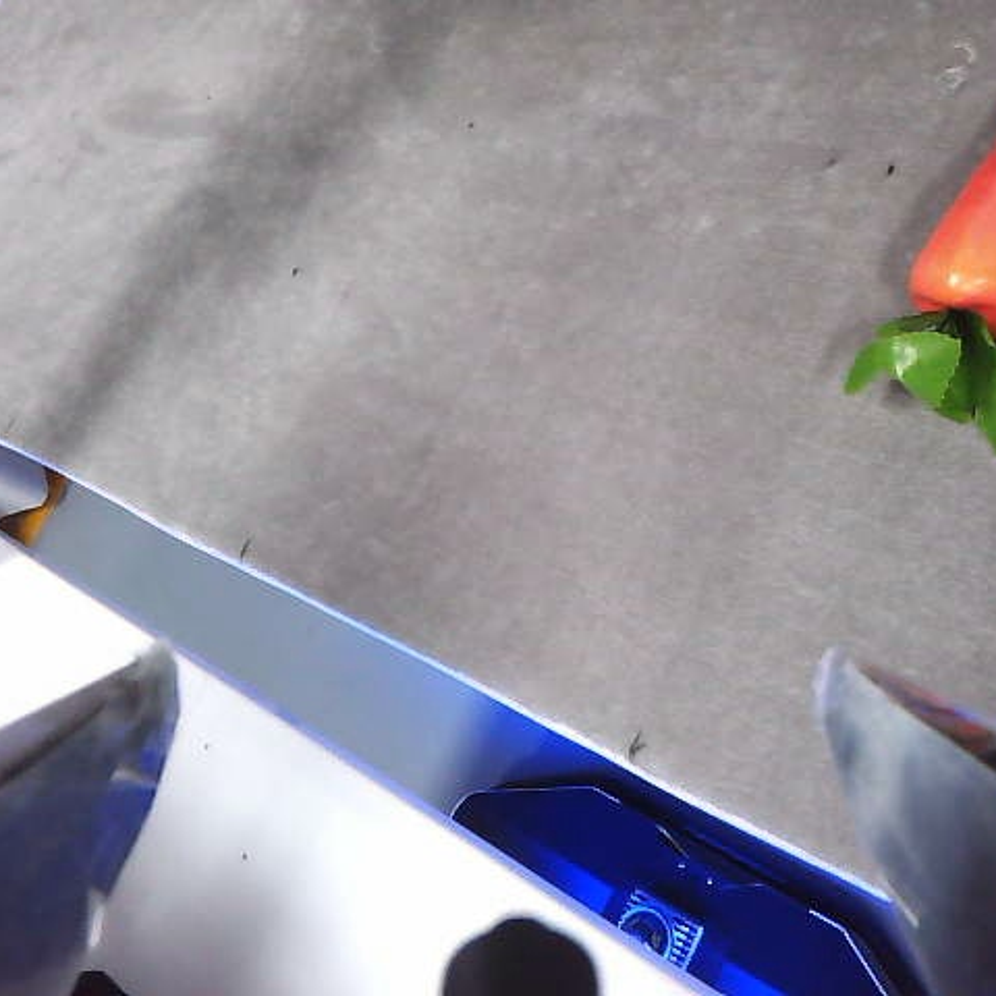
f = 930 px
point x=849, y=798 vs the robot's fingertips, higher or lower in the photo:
Lower.
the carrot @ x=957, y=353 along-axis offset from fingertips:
17.1 cm.
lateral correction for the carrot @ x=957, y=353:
Right.
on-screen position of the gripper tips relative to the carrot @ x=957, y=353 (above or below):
Below.
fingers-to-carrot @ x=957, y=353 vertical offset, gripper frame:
Up: 0.8 cm.
